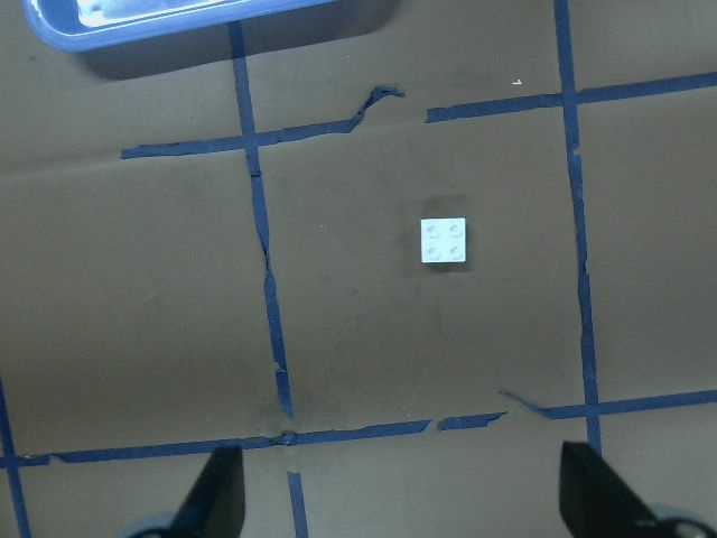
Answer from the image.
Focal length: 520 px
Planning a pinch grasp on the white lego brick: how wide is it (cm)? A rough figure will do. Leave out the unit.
3
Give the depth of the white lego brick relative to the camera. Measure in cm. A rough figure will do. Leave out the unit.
38
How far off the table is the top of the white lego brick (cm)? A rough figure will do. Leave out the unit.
2
